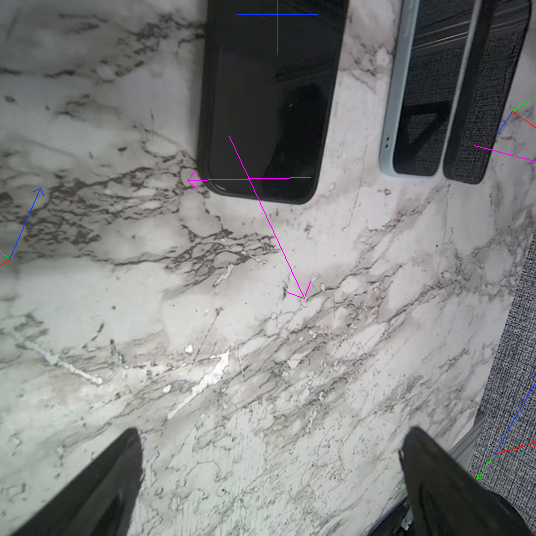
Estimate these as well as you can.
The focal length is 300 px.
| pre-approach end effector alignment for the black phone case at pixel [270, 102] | 0.3 centimeters to the right and 9.3 centimeters up |
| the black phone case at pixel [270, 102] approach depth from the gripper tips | 10.7 centimeters |
